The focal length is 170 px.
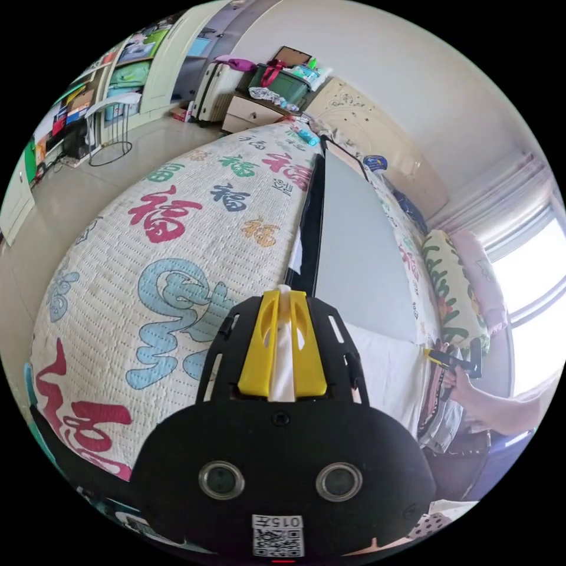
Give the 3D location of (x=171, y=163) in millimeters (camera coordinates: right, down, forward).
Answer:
(-322, -349, 308)

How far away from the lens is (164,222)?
24.9 centimetres

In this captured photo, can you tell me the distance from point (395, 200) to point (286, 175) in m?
1.855

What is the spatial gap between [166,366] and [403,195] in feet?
8.976

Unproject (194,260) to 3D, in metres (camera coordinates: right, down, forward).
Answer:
(-0.163, -0.050, 0.260)

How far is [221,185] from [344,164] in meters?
1.179

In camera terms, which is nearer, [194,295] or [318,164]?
[194,295]

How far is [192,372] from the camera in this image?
0.202 metres

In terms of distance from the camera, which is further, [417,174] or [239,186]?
[417,174]

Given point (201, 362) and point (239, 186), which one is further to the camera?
point (239, 186)

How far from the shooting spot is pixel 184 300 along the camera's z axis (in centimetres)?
23.2

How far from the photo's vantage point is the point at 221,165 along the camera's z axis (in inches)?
15.48

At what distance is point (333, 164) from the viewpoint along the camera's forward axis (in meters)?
0.884

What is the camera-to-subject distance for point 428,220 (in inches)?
77.49

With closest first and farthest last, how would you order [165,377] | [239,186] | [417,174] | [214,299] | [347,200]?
[165,377] < [214,299] < [239,186] < [347,200] < [417,174]

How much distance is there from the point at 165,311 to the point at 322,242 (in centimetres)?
39.0

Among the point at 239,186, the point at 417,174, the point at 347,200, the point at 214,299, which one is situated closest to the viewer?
the point at 214,299

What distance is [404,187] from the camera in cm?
179.4

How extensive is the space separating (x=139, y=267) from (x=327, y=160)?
1.139m

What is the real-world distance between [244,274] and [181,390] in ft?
0.723

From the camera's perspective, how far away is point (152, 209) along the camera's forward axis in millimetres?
241

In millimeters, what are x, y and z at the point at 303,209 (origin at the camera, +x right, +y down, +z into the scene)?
(48, -238, 463)

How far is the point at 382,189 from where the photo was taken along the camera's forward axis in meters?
1.432
